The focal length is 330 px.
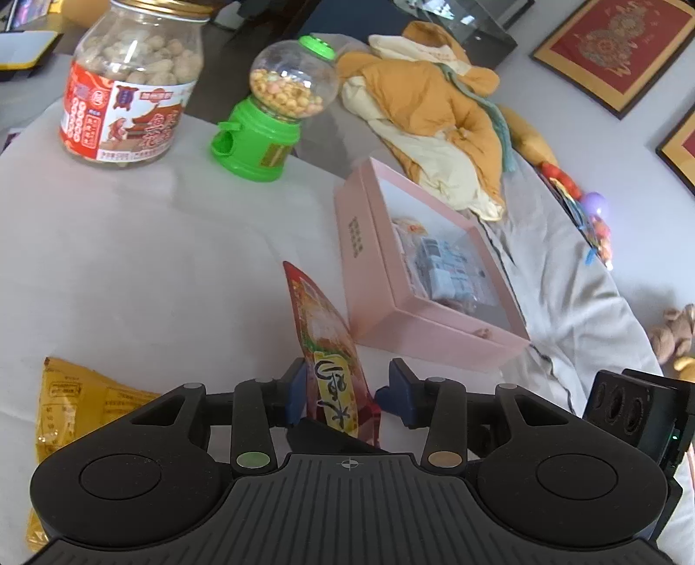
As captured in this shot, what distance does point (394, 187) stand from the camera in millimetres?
373

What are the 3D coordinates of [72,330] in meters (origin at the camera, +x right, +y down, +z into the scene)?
(-0.150, 0.023, 0.128)

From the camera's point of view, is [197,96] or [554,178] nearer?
[554,178]

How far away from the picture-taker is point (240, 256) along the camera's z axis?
237mm

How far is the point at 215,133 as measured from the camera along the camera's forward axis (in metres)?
0.313

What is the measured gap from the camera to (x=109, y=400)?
112mm

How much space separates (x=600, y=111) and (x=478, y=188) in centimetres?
85.0

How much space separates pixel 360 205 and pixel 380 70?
32.99 inches

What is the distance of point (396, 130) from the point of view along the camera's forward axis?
91.0cm

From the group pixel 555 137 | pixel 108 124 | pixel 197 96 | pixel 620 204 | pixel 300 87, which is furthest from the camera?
pixel 197 96

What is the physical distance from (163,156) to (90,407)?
9.07 inches

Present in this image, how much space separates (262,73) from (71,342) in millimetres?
256

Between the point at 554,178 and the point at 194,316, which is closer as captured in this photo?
the point at 194,316

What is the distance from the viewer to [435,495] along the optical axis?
49mm

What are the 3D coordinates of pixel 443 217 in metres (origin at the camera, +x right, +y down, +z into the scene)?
(0.128, -0.094, 0.420)

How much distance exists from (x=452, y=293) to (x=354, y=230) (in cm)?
11.3

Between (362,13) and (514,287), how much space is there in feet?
4.287

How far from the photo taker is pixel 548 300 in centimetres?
88.6

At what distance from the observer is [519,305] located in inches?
33.16

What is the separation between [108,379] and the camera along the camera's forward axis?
127 millimetres

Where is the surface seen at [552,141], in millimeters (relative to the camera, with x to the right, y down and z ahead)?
(922, -659, 1149)

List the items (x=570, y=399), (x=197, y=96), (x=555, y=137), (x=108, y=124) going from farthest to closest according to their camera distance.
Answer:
(x=197, y=96) → (x=555, y=137) → (x=570, y=399) → (x=108, y=124)

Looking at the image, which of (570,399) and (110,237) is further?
(570,399)
